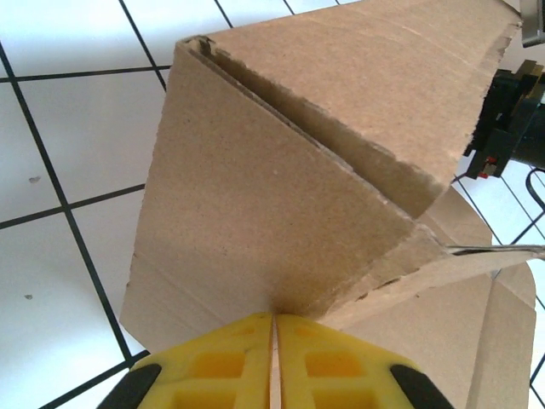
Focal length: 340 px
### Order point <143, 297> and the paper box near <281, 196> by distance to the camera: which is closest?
paper box near <281, 196>

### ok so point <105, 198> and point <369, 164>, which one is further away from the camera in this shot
point <105, 198>

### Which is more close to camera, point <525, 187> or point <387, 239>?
point <387, 239>

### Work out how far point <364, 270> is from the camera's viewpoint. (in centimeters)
7.0

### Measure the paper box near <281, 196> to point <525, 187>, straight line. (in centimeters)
54.9

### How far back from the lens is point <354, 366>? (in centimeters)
6.8

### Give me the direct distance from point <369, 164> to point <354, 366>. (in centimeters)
4.1

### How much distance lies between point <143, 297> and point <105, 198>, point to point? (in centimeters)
10.3

